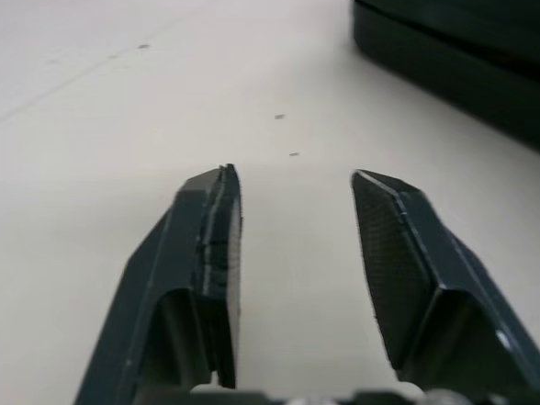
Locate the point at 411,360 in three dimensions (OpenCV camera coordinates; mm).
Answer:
(27, 30, 68)

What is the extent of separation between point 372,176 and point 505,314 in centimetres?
4.0

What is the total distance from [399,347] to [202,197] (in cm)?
4.8

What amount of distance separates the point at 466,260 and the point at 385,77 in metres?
0.160

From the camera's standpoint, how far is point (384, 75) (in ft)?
0.652

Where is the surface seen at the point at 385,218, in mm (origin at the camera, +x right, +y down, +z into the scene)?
(24, 3, 74)

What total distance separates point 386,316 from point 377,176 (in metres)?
0.033

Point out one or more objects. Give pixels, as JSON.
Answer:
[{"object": "case", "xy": [468, 69]}]

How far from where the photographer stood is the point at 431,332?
6.3cm

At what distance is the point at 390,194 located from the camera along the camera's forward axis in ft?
0.239

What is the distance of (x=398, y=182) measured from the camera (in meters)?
0.086

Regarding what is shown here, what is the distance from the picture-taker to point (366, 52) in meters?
0.213

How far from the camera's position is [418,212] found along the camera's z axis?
0.068 metres

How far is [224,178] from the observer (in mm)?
80

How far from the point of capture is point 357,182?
0.091 metres
